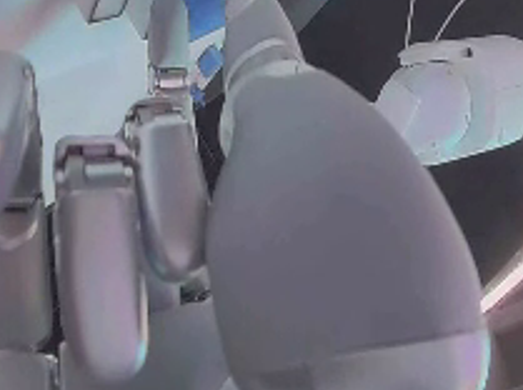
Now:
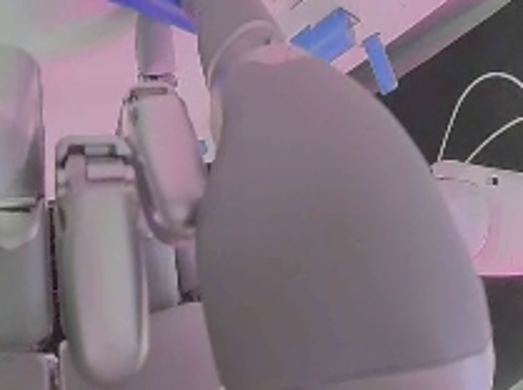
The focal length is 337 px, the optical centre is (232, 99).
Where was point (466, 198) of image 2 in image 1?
[442, 81]
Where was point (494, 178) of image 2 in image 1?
[468, 50]
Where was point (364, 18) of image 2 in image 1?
out of view
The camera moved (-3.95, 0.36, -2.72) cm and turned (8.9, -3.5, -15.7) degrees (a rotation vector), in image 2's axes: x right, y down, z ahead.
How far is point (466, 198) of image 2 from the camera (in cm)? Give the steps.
Same point in image 1: (442, 81)
Lens distortion: too large to triangulate
Estimated depth ≈ 32.9 cm
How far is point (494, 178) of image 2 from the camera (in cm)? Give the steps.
Same point in image 1: (468, 50)
Lens distortion: too large to triangulate
Estimated depth ≈ 34.3 cm
